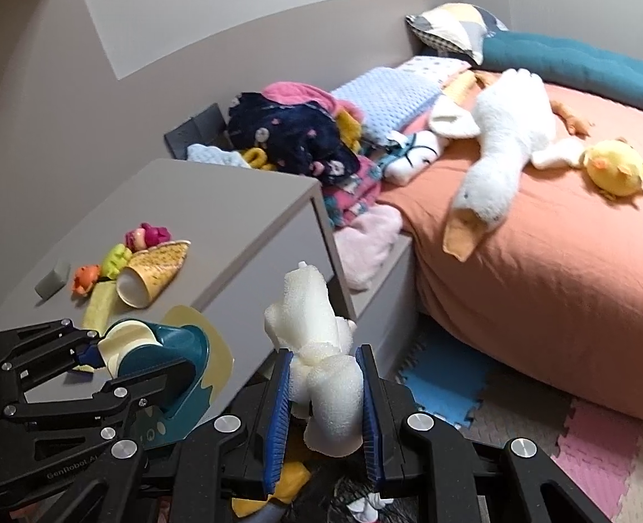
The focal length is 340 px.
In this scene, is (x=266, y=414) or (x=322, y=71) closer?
(x=266, y=414)

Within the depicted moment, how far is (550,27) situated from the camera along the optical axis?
1625 millimetres

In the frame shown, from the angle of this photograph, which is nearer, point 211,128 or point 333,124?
point 333,124

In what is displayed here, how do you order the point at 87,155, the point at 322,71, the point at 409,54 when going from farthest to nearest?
the point at 409,54 → the point at 322,71 → the point at 87,155

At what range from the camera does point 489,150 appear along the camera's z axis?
2.517 ft

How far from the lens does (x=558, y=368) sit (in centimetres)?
71.8

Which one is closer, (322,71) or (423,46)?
(322,71)

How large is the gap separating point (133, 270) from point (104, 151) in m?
0.46

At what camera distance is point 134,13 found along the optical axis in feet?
1.75

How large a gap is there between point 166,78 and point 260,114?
255mm

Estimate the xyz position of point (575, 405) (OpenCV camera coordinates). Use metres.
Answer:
(0.751, 0.417, 0.736)

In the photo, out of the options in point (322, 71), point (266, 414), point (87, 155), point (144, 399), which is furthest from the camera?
point (322, 71)

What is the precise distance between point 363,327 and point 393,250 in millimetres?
192

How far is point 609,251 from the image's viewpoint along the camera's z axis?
56.8 cm

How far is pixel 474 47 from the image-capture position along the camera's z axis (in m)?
1.34

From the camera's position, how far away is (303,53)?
0.98 meters

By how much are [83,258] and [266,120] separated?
479 millimetres

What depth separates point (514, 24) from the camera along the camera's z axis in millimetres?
1797

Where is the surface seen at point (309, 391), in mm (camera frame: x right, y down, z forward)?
(-4, 41, 103)

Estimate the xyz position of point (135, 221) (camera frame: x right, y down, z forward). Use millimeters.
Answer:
(-317, -71, 521)

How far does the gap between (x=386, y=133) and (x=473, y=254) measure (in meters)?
0.39

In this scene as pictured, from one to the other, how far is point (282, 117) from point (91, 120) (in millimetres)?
427

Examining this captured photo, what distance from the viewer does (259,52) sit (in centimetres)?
84.7
